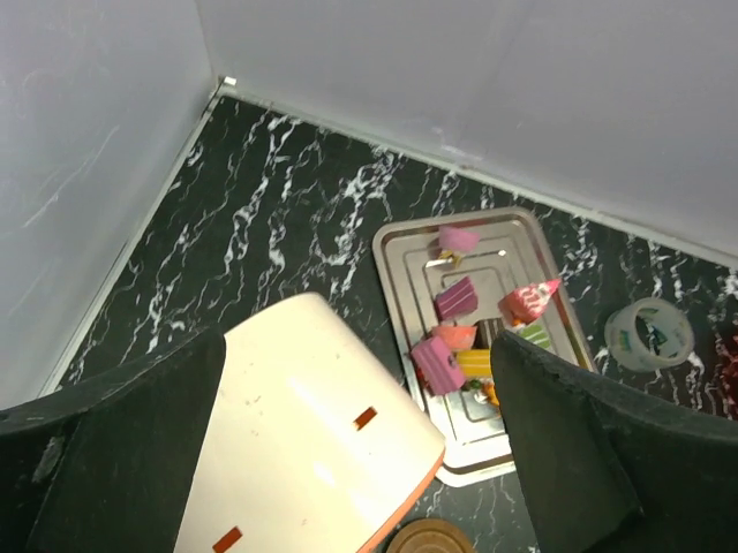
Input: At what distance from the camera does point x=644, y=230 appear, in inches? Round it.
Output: The camera is 28 in from point x=644, y=230.
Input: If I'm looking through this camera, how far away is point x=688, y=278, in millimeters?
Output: Somewhere near 688 mm.
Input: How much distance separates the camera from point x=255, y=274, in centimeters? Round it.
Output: The camera is 60 cm from point x=255, y=274.
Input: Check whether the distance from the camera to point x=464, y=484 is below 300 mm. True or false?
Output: False.
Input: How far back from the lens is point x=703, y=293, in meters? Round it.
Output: It's about 0.68 m away.
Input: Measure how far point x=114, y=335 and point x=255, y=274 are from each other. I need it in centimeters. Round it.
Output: Estimated: 18 cm.
